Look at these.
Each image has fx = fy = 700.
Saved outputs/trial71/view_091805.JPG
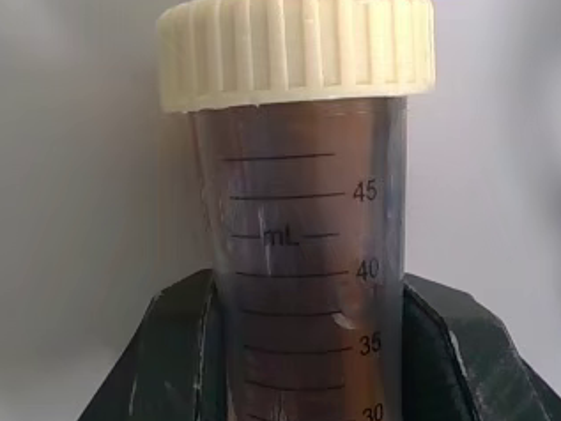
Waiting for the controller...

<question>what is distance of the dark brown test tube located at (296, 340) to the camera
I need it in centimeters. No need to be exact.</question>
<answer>8 cm.</answer>
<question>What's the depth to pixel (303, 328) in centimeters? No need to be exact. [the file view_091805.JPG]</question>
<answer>8 cm.</answer>
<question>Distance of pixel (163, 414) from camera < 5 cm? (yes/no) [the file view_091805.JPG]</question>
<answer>No.</answer>
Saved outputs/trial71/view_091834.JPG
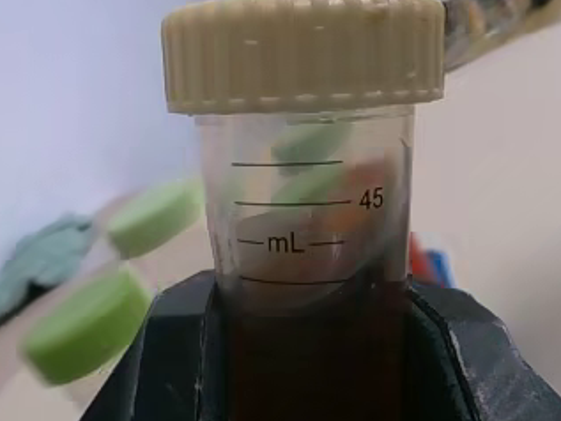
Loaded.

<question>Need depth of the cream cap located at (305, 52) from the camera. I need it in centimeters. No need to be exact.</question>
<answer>7 cm.</answer>
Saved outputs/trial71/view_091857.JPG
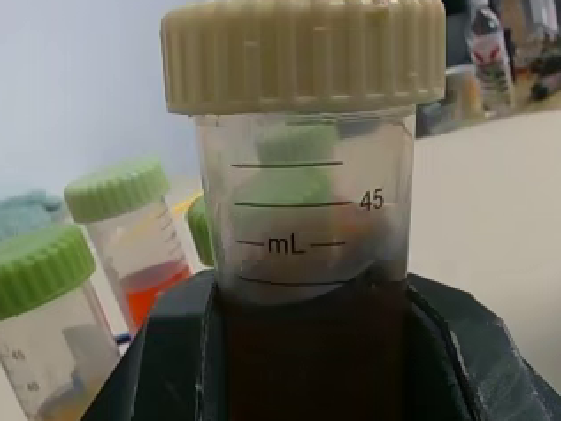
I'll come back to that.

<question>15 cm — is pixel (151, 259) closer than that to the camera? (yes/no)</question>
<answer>No.</answer>
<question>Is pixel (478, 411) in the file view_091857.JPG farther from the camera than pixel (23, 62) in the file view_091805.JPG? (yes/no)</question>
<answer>No.</answer>
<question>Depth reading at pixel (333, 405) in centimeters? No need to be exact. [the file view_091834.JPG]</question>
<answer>8 cm.</answer>
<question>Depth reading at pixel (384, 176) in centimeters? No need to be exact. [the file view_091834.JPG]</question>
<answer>8 cm.</answer>
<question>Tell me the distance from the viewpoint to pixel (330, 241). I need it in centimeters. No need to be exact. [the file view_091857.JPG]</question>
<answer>8 cm.</answer>
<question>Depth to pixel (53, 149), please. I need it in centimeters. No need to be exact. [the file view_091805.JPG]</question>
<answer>9 cm.</answer>
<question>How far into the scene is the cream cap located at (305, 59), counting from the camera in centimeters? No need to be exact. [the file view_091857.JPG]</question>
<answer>7 cm.</answer>
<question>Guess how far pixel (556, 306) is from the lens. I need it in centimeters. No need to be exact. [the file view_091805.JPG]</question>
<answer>14 cm.</answer>
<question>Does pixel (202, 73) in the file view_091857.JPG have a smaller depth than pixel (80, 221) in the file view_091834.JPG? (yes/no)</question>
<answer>Yes.</answer>
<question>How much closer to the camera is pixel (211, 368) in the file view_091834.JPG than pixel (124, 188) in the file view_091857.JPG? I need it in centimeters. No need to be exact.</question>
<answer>15 cm.</answer>
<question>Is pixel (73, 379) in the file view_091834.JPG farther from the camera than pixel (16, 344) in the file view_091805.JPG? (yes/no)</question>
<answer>Yes.</answer>
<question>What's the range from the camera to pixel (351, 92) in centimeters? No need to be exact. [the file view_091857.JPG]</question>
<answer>7 cm.</answer>
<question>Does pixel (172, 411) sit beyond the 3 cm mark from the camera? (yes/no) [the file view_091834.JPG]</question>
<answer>Yes.</answer>
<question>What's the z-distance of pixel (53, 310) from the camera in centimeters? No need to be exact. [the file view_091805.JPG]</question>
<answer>10 cm.</answer>
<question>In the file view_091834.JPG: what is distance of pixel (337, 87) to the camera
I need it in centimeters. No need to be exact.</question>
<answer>7 cm.</answer>
